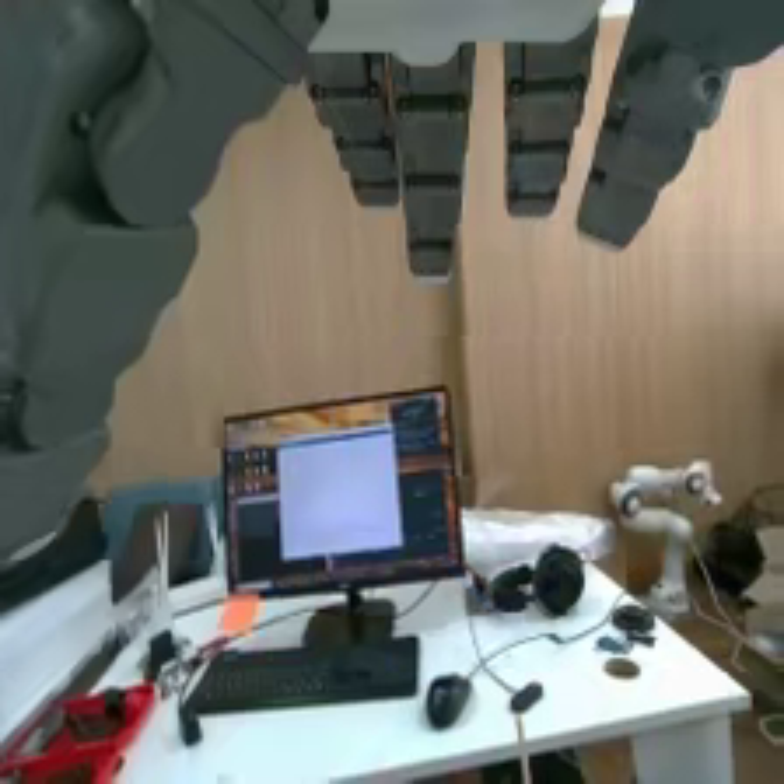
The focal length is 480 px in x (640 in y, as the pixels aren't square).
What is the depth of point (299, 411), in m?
1.102
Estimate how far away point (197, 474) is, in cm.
266.8
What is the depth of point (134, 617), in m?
1.051
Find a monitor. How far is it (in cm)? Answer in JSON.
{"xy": [355, 495], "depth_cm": 107.3}
